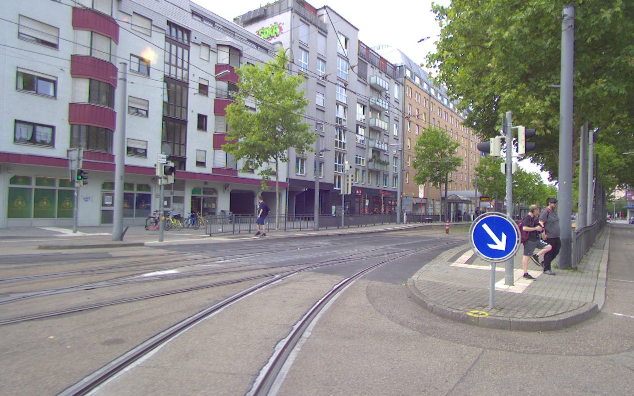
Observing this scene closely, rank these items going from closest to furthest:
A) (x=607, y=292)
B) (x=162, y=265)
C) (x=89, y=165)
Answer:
(x=607, y=292) → (x=162, y=265) → (x=89, y=165)

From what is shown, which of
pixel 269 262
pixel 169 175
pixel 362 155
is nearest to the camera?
pixel 269 262

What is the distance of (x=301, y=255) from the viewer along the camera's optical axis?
11551 mm

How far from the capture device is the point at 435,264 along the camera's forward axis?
1053 centimetres

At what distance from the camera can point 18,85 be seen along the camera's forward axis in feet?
69.9

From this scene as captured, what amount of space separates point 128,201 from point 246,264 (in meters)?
20.3

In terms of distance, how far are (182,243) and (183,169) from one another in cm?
1568

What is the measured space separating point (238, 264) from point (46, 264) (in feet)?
13.9

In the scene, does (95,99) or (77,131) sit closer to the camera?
(77,131)

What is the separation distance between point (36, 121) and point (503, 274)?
24.7 m

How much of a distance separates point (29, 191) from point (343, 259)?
789 inches

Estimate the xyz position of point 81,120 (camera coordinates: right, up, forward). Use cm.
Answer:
(-1415, 446, 2310)

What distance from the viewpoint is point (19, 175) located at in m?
21.3

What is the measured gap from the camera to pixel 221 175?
31.0 m

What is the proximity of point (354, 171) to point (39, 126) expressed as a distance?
3558cm

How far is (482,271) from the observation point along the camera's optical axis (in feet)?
30.7

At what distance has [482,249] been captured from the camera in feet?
18.1

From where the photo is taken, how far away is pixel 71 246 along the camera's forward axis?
12230 millimetres

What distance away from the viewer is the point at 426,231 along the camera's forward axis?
26.0 meters

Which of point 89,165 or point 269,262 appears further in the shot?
point 89,165

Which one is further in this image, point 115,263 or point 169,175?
point 169,175

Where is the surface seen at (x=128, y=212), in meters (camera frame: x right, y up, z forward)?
(-12.85, -0.95, 26.17)

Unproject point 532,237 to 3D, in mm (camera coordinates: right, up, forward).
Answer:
(4877, -863, 8693)
